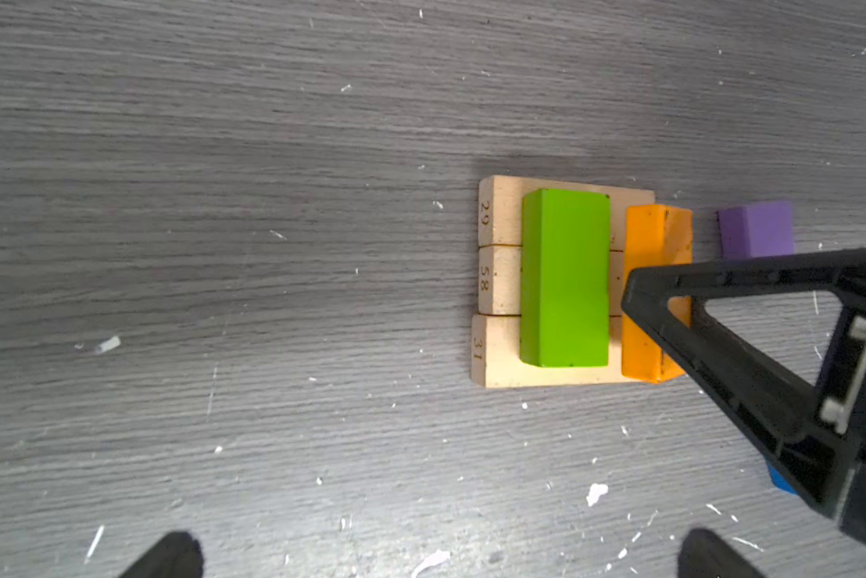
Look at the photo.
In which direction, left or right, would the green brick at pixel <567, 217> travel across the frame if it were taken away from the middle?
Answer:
right
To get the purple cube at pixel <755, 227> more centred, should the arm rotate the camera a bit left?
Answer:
no
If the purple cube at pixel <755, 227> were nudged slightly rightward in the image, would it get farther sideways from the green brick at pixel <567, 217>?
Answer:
yes
